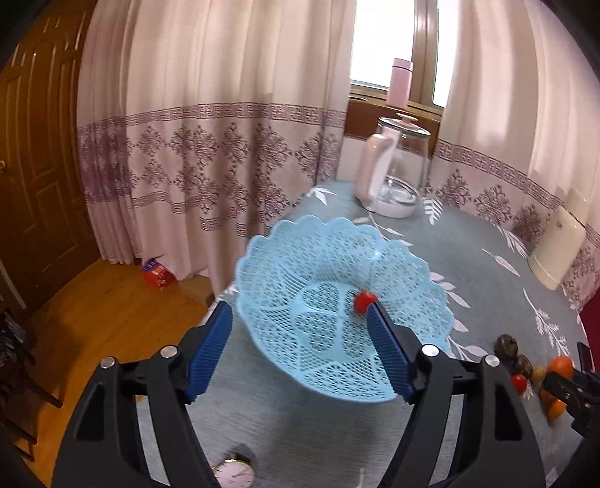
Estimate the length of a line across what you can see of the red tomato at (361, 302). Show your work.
Physical span ≈ 2.6 cm
Opposite edges: (354, 311), (370, 292)
Span in pixels = √((370 − 354)² + (311 − 292)²) = 25 px
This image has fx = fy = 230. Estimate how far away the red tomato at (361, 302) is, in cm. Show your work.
Depth = focal length × physical span ÷ span in pixels = 230 × 2.6 ÷ 25 = 23.9 cm
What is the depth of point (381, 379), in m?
0.166
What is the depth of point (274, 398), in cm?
15.9
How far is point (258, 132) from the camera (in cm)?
64.5
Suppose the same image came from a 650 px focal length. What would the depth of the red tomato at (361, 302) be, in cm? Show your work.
Depth = focal length × physical span ÷ span in pixels = 650 × 2.6 ÷ 25 = 67.6 cm
